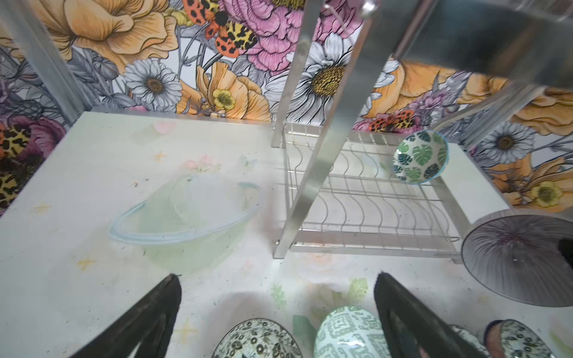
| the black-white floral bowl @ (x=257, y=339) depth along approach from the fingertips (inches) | 4 |
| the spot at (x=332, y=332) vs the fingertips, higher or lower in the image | lower |
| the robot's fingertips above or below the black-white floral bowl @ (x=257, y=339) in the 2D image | above |
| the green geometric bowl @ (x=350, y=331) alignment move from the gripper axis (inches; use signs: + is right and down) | 4, 10 |
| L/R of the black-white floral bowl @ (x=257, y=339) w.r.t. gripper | left |
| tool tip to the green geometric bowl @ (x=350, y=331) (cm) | 29 |
